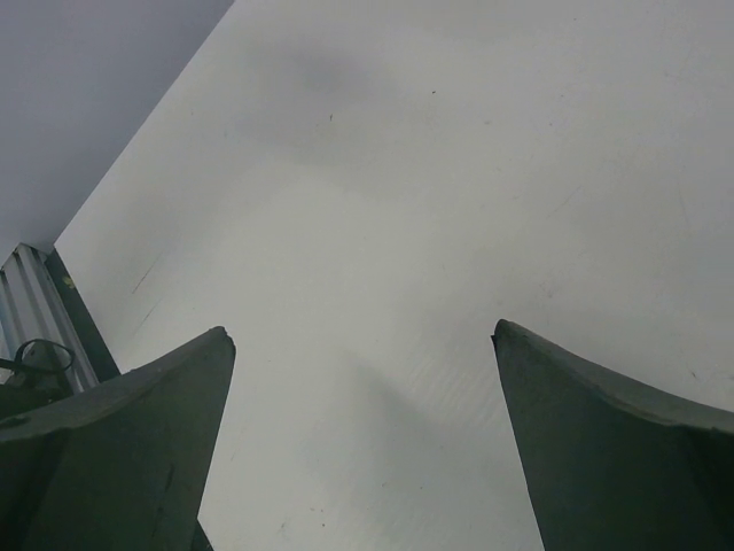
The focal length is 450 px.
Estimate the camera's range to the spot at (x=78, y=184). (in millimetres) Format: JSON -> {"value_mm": 587}
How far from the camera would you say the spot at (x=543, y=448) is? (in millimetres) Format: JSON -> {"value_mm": 111}
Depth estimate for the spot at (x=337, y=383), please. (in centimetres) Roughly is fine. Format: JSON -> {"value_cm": 26}
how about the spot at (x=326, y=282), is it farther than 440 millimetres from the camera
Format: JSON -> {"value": false}
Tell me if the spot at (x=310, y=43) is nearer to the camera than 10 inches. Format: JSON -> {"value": false}
